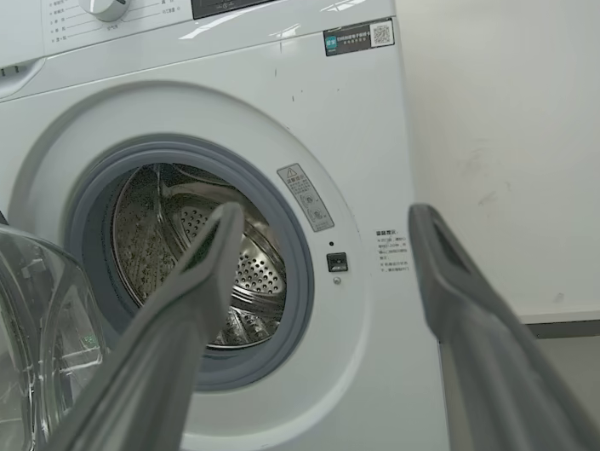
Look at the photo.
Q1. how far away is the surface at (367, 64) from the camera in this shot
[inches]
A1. approx. 15.3 in

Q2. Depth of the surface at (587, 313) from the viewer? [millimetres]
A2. approx. 987 mm

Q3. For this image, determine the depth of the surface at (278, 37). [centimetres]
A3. approx. 40.4 cm

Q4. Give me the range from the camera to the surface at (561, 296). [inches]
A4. approx. 39.2 in

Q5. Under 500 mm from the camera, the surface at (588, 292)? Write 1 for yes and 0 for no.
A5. 0

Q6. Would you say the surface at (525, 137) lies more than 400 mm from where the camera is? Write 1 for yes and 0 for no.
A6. 1

